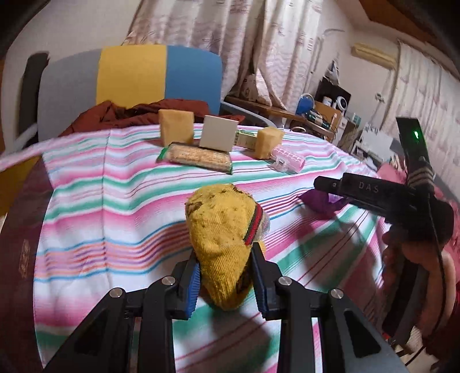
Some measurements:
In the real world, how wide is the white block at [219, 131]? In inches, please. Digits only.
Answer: 1.9
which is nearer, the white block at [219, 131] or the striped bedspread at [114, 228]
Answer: striped bedspread
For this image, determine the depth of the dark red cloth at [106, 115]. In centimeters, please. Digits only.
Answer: 43.9
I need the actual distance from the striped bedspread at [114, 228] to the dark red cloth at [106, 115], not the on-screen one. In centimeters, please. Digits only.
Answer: 52.4
